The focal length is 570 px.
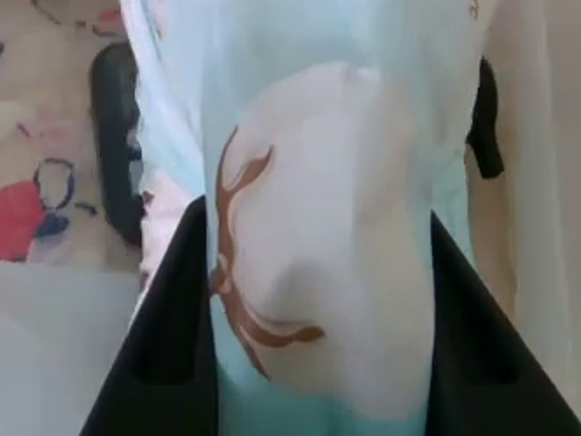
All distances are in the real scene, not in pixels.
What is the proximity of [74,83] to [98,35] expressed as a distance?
0.070 feet

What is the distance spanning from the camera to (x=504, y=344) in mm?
85

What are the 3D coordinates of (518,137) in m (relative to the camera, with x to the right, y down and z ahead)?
(0.104, -0.037, 0.263)

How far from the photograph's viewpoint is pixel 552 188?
25.3 cm

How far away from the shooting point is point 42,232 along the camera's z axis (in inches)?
8.00

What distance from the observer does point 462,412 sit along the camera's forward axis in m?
0.075

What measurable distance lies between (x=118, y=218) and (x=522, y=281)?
162 millimetres

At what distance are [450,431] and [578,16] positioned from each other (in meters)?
0.287

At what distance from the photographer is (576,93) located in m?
0.278

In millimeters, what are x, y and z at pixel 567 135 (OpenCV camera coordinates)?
(128, -38, 267)

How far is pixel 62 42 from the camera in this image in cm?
22.1

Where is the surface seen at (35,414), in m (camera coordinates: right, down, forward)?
(-0.074, 0.057, 0.161)

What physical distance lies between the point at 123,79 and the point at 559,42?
212 mm

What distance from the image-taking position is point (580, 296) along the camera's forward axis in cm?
23.0

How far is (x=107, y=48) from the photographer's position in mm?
226

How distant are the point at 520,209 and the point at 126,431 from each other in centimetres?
21.7

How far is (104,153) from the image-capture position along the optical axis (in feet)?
0.707
